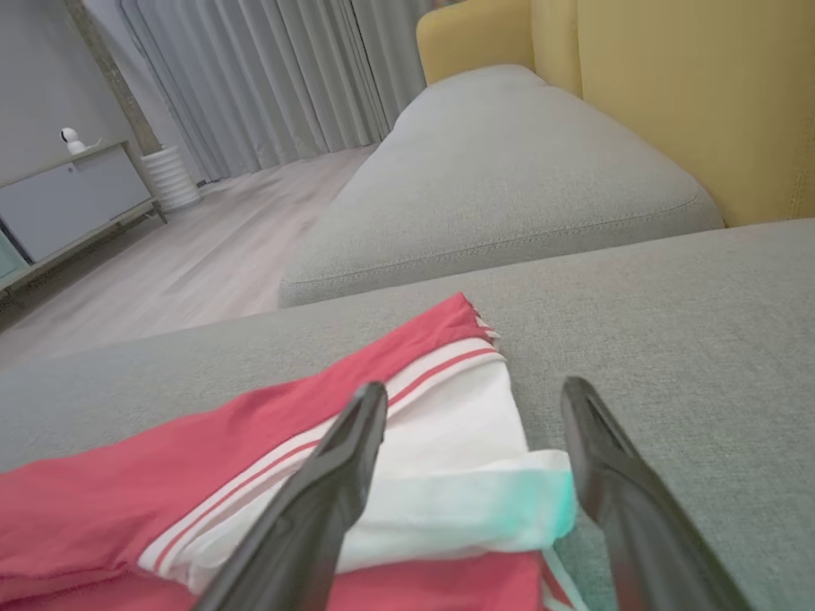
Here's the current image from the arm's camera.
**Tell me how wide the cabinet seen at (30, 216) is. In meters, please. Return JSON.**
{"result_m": 0.319}

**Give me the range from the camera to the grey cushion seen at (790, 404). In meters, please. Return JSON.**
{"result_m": 0.177}

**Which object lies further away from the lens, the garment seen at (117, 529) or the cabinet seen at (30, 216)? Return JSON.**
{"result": "cabinet"}

